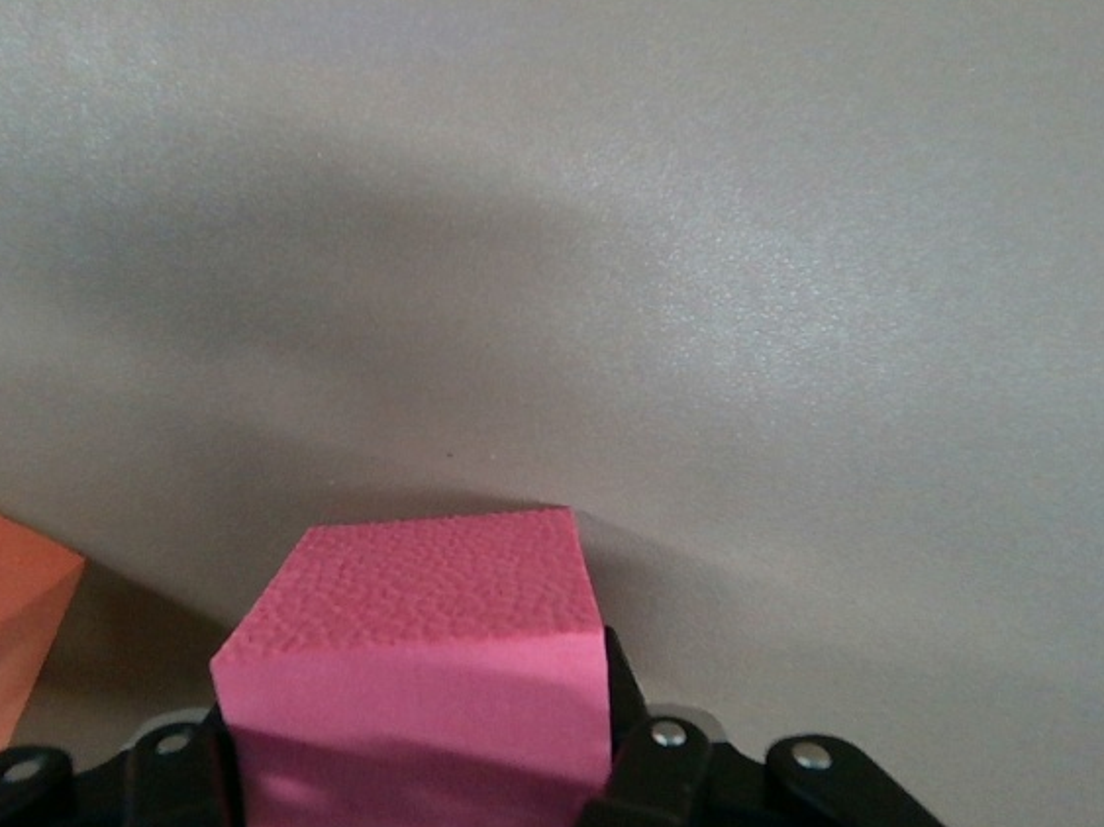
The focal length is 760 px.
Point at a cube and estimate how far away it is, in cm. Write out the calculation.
Location: (412, 677)
Opposite edges: (221, 705), (606, 673)
Apparent size = sqrt((606 - 221)^2 + (705 - 673)^2) = 386 px
True size ≈ 5.8 cm
Distance from the camera = focal length * true size / apparent size = 760 * 5.8 / 386 = 11.4 cm
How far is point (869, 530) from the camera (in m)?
0.16
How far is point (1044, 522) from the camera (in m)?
0.16
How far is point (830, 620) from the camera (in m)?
0.17
